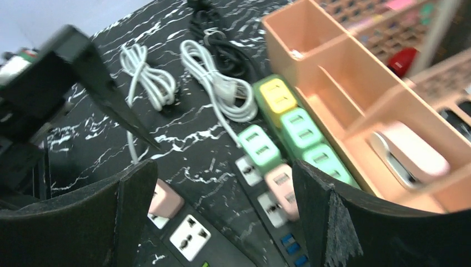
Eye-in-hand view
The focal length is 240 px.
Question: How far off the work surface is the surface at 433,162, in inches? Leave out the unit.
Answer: 2.6

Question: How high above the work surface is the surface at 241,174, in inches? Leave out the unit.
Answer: 1.2

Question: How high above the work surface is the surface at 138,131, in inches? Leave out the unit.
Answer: 4.6

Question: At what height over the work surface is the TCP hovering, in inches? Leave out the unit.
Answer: 5.8

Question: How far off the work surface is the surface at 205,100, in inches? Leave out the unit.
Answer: 0.0

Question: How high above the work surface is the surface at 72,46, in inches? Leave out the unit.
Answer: 8.0

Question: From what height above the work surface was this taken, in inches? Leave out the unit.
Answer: 11.1

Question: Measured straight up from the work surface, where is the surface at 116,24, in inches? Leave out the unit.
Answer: 0.0

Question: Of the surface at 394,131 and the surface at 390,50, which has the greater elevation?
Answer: surface at 394,131

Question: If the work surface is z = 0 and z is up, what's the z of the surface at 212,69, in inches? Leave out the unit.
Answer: 0.8

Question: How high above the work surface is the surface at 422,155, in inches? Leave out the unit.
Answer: 2.5

